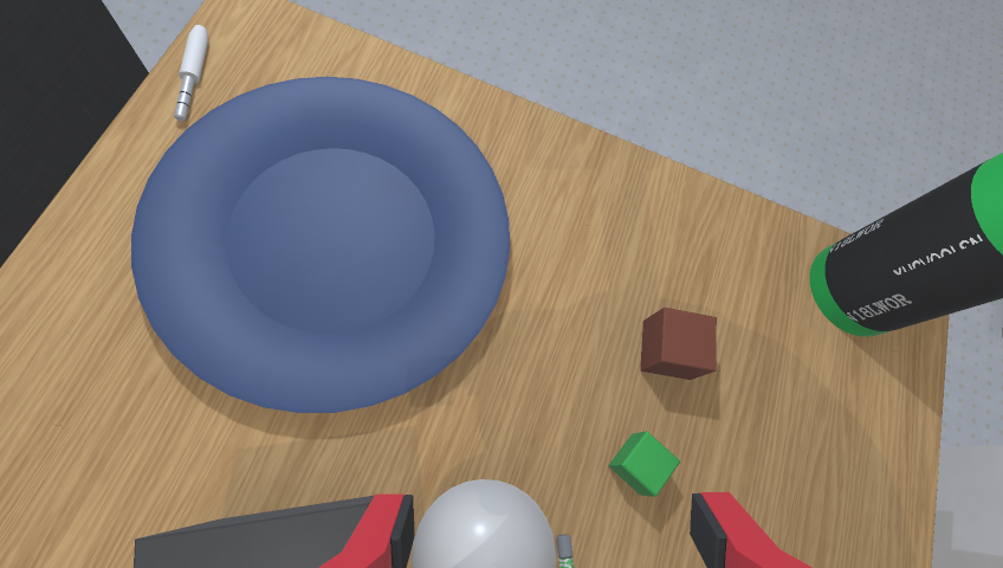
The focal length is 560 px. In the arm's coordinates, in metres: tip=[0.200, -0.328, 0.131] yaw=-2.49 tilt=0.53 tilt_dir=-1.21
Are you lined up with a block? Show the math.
Block: pixel (645, 464)
Spot straight below the gripper: (487, 495)
Error right in the image ≈ 0.088 m
Error up in the image ≈ 0.013 m
Image right, in the arm's axes = (cos(yaw), sin(yaw)) = (cos(-2.49), sin(-2.49)) = (-0.795, -0.606)
Image up, in the arm's axes = (-sin(yaw), cos(yaw)) = (0.606, -0.795)
Move = error right × image right + error up × image up = 0.088 × (-0.795, -0.606) + 0.013 × (0.606, -0.795) = (-0.062, -0.064) m
Target = tip + move = (0.200, -0.328) + (-0.062, -0.064) = (0.138, -0.392) m
Length of the move = √((-0.062)² + (-0.064)²) = 0.089 m
Lined up (within 0.02 m)? 0.089 ≥ 0.02, so no
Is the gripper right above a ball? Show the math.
Ball: pixel (484, 529)
Spot straight below the gripper: (487, 495)
Error right in the image ≈ -0.003 m
Error up in the image ≈ -0.013 m
Image right, in the arm's axes = (cos(yaw), sin(yaw)) = (cos(-2.49), sin(-2.49)) = (-0.795, -0.606)
Image up, in the arm's axes = (-sin(yaw), cos(yaw)) = (0.606, -0.795)
Move = error right × image right + error up × image up = -0.003 × (-0.795, -0.606) + (-0.013) × (0.606, -0.795) = (-0.005, 0.012) m
Target = tip + move = (0.200, -0.328) + (-0.005, 0.012) = (0.195, -0.316) m
Length of the move = √((-0.005)² + 0.012²) = 0.013 m
Lined up (within 0.02 m)? 0.013 < 0.02, so yes
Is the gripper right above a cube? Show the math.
Cube: pixel (679, 343)
Spot straight below the gripper: (487, 495)
Error right in the image ≈ 0.111 m
Error up in the image ≈ 0.078 m
Image right, in the arm's axes = (cos(yaw), sin(yaw)) = (cos(-2.49), sin(-2.49)) = (-0.795, -0.606)
Image up, in the arm's axes = (-sin(yaw), cos(yaw)) = (0.606, -0.795)
Move = error right × image right + error up × image up = 0.111 × (-0.795, -0.606) + 0.078 × (0.606, -0.795) = (-0.041, -0.129) m
Target = tip + move = (0.200, -0.328) + (-0.041, -0.129) = (0.159, -0.457) m
Length of the move = √((-0.041)² + (-0.129)²) = 0.135 m
Lined up (within 0.02 m)? 0.135 ≥ 0.02, so no
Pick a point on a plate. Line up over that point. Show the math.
Plate: pixel (319, 245)
Spot straight below the gripper: (487, 495)
Error right in the image ≈ -0.092 m
Error up in the image ≈ 0.135 m
Image right, in the arm's axes = (cos(yaw), sin(yaw)) = (cos(-2.49), sin(-2.49)) = (-0.795, -0.606)
Image up, in the arm's axes = (-sin(yaw), cos(yaw)) = (0.606, -0.795)
Move = error right × image right + error up × image up = -0.092 × (-0.795, -0.606) + 0.135 × (0.606, -0.795) = (0.155, -0.052) m
Target = tip + move = (0.200, -0.328) + (0.155, -0.052) = (0.355, -0.380) m
Length of the move = √(0.155² + (-0.052)²) = 0.163 m
Lined up already (within 0.02 m)? 0.163 ≥ 0.02, so no
